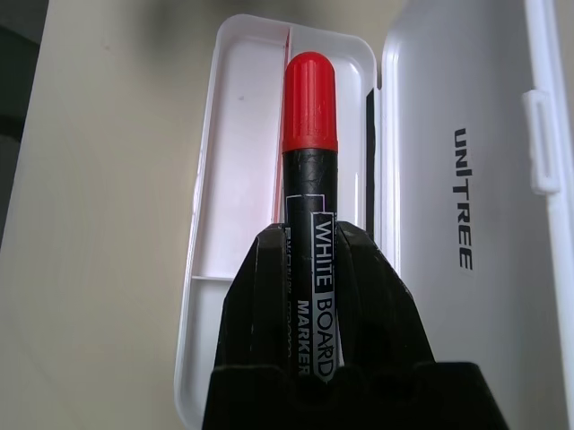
### Please tell me how long the red marker is.
9.6 cm

### open gripper how much for the red marker?
1.5 cm

### What distance is the red marker from the camera at?
10.7 cm

